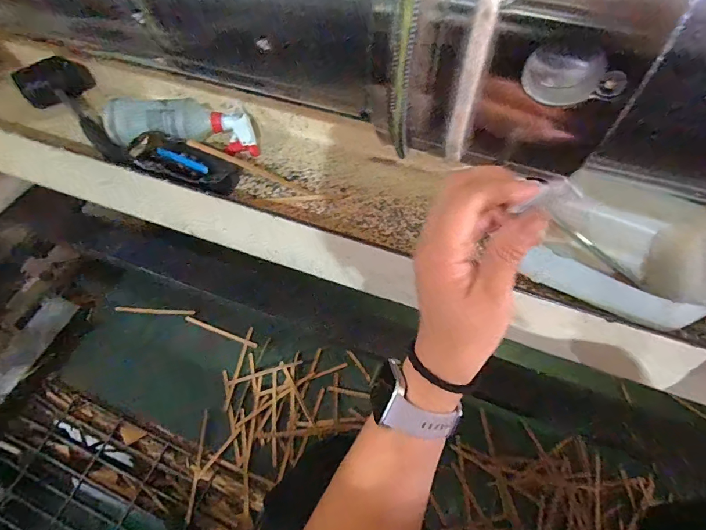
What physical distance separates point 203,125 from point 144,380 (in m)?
0.558

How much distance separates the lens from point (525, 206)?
0.205 metres

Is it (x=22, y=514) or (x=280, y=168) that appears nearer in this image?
(x=280, y=168)

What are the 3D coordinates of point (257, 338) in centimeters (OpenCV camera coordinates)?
(-21.1, 16.2, 87.8)

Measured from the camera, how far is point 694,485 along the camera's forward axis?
68.9 cm

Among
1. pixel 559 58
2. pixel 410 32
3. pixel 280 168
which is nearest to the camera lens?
pixel 410 32

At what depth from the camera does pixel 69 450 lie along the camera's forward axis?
76.3cm

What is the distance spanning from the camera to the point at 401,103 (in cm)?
23.3

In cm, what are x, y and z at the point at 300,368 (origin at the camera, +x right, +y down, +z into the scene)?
(-11.2, 21.9, 84.6)

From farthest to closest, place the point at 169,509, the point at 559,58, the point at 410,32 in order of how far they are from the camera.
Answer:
1. the point at 169,509
2. the point at 559,58
3. the point at 410,32

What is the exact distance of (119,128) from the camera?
584 mm

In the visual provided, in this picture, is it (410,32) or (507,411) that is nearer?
(410,32)

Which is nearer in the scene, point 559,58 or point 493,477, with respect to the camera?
point 559,58

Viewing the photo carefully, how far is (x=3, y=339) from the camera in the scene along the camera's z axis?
825mm

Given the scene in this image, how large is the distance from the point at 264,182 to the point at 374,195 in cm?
16.4

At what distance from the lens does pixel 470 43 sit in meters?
0.196

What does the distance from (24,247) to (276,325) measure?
0.563 metres

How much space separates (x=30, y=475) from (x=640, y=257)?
3.553ft

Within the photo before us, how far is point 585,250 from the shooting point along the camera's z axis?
51.6 centimetres

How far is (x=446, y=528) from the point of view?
68.1cm

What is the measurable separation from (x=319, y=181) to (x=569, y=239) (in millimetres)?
354

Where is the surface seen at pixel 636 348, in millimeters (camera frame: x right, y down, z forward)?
(313, 92, 438)

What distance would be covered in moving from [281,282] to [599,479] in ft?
2.375
